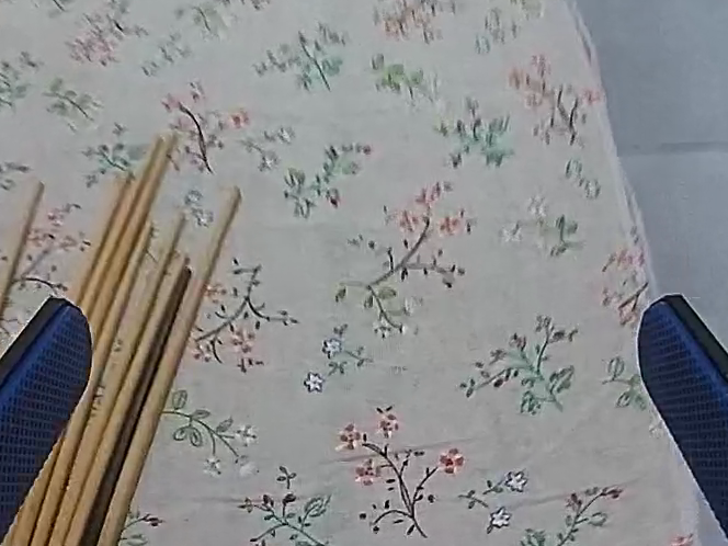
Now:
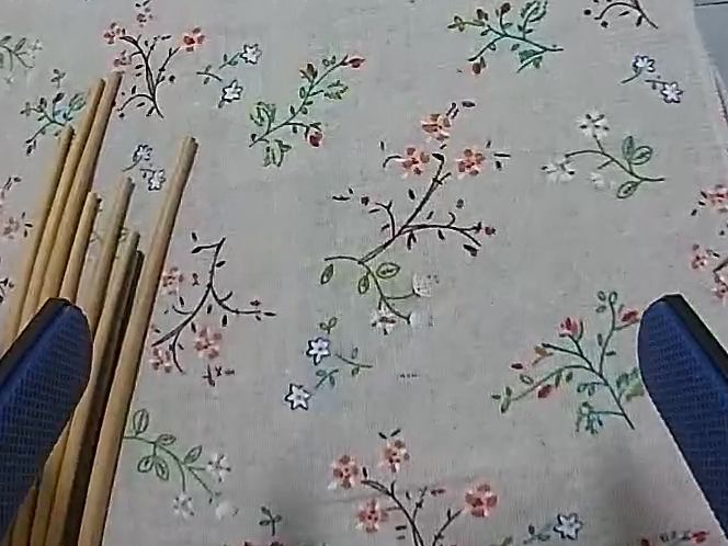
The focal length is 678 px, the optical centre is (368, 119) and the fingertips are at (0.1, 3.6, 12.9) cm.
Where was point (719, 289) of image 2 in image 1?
[622, 321]
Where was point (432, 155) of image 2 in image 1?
[421, 218]
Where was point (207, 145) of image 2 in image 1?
[248, 197]
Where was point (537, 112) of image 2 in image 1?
[497, 195]
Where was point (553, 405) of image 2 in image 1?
[504, 393]
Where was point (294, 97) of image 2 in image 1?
[319, 169]
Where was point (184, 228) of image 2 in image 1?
[228, 255]
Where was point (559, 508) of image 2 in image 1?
[509, 467]
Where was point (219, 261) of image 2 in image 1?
[256, 281]
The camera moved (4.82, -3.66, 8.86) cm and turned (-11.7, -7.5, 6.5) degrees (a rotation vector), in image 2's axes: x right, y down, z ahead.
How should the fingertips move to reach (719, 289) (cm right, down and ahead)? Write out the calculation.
In image 1: (622, 321)
Lens distortion: significant, but it mostly cancels in the depth
Without the rotation = (622, 321) rotated by (11.7, 7.5, -6.5) degrees = (732, 149)
Parallax in y = 149 − 289 = -140 px
Pixels from centre = 149 − 119 = 30 px
Depth = (focal length × move down − pixels from centre × move ahead) ÷ parallax = (678 × (-3.66) − 30 × 8.86) ÷ (-140) = (-2481.48 − 265.8) ÷ (-140) = -2747.28 ÷ (-140) = 19.6 cm
Right of the camera ≈ 11.5 cm
Down from the camera ≈ 5.6 cm
From the fingertips = (right, down, depth) − fingertips = (11.5, 5.6, 19.6) − (0.1, 3.6, 12.9) = (11.4, 2.0, 6.7) cm
Between the fingers? no
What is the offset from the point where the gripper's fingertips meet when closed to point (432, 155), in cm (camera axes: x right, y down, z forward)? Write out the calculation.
In image 1: (421, 218)
Lens distortion: small
Without the rotation = (421, 218) rotated by (11.7, 7.5, -6.5) degrees = (514, 68)
Parallax in y = 68 − 155 = -87 px
Pixels from centre = 68 − 119 = -51 px
Depth = (focal length × move down − pixels from centre × move ahead) ÷ parallax = (678 × (-3.66) − (-51) × 8.86) ÷ (-87) = (-2481.48 − (-451.86)) ÷ (-87) = -2029.62 ÷ (-87) = 23.3 cm
Right of the camera = (x − centre x) × depth ÷ focal length = (432 − 368) × 23.3 ÷ 678 = 2.2 cm
Down from the camera = (y − centre y) × depth ÷ focal length = (155 − 119) × 23.3 ÷ 678 = 1.2 cm
From the fingertips = (right, down, depth) − fingertips = (2.2, 1.2, 23.3) − (0.1, 3.6, 12.9) = (2.1, -2.4, 10.4) cm
Between the fingers? no
